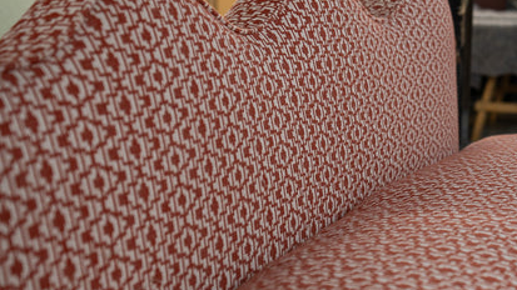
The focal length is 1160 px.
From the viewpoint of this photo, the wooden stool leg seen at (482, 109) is 484.3 centimetres away.
